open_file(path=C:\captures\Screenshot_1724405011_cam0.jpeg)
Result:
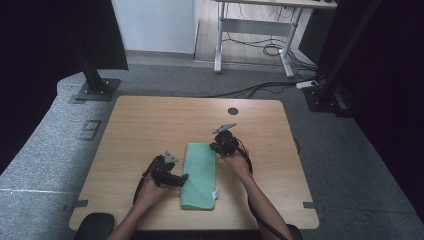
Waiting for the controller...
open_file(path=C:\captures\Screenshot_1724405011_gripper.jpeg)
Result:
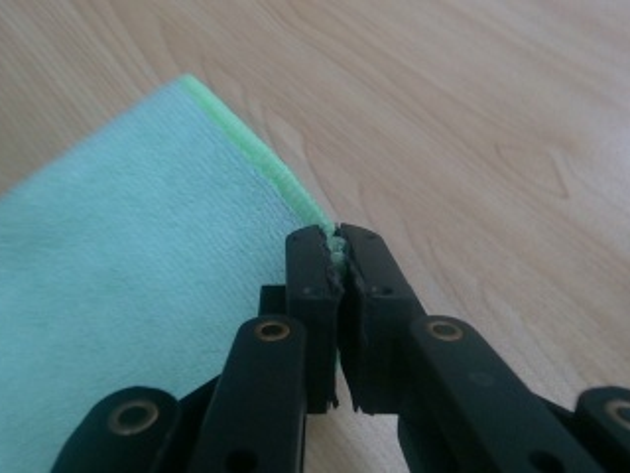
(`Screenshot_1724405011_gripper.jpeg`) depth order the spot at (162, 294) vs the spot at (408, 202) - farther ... The spot at (408, 202)
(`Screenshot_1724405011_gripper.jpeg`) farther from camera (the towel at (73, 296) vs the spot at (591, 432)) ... The towel at (73, 296)
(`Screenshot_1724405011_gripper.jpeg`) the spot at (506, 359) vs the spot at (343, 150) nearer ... The spot at (506, 359)
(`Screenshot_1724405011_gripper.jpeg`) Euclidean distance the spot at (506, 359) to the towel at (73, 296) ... 13.3 cm
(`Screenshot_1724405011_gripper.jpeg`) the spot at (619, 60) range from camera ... 18.8 cm
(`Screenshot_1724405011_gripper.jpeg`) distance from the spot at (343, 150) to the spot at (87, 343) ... 10.9 cm
